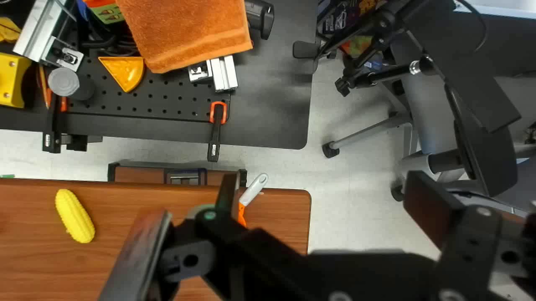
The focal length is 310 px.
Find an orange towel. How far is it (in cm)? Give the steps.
Pixel: (188, 33)
Edges: (132, 36), (249, 36)
Apparent size = 249 - 132 = 117 px
Actual size: about 17.5 cm
Distance = focal length * actual size / apparent size = 310 * 17.5 / 117 = 46.4 cm
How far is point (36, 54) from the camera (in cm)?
46.7
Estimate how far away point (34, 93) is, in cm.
51.2
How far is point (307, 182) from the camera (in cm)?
136.5
